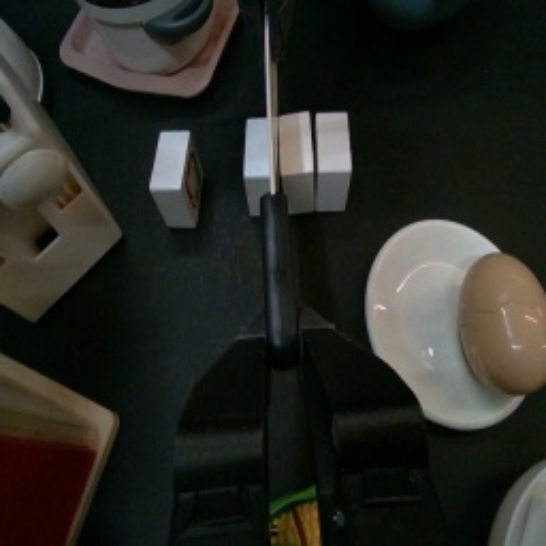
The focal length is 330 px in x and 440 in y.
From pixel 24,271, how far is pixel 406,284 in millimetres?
Around 247 mm
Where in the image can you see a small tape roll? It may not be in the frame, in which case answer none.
none
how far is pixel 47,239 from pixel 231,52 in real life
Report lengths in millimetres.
Around 199 mm
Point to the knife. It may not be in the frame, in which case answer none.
276,248
